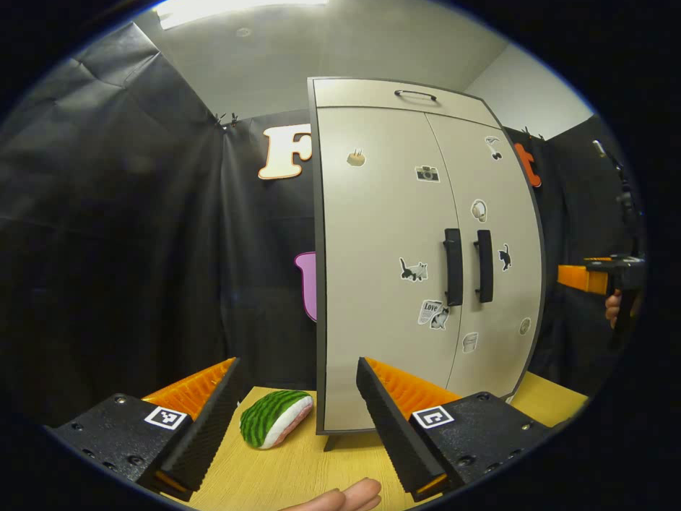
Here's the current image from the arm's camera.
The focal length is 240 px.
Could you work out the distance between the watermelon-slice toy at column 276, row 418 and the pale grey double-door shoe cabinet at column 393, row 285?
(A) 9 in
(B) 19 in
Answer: B
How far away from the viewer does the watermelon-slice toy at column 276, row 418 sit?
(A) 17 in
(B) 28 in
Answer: A
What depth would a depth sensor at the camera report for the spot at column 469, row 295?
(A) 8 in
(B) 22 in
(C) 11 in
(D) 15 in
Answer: D
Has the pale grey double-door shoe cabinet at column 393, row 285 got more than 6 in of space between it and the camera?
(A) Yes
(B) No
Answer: A
